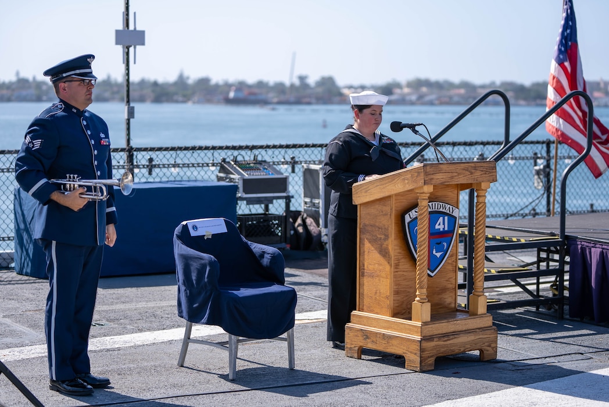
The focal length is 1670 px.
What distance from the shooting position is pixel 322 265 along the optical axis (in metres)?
20.1

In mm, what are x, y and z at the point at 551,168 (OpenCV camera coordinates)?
(4159, -582, 28156)

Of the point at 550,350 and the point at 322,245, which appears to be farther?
the point at 322,245

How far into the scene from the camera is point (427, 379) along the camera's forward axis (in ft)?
35.9

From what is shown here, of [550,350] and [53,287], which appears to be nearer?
[53,287]

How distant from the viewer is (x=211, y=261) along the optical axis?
1066 cm

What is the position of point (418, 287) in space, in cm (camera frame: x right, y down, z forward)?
(77, 56, 1126)

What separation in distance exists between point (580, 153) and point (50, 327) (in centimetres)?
1075

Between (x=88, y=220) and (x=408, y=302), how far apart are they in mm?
2610

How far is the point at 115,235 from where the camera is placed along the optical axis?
11.0 m

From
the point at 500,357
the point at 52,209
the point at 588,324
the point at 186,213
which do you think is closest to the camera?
the point at 52,209

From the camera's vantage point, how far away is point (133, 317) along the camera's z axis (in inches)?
569

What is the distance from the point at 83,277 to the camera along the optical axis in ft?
34.6

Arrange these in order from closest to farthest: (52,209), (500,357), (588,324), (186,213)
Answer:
1. (52,209)
2. (500,357)
3. (588,324)
4. (186,213)

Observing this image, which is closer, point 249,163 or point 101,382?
point 101,382

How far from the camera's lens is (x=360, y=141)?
40.7 ft

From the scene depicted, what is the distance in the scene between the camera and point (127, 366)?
11.4m

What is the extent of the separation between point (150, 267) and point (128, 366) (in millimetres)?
7030

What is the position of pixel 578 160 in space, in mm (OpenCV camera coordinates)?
(2410, -381, 14727)

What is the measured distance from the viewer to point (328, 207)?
21.2 m

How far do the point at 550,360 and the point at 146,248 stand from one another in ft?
23.8

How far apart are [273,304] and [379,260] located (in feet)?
3.37

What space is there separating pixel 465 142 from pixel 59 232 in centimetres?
1616
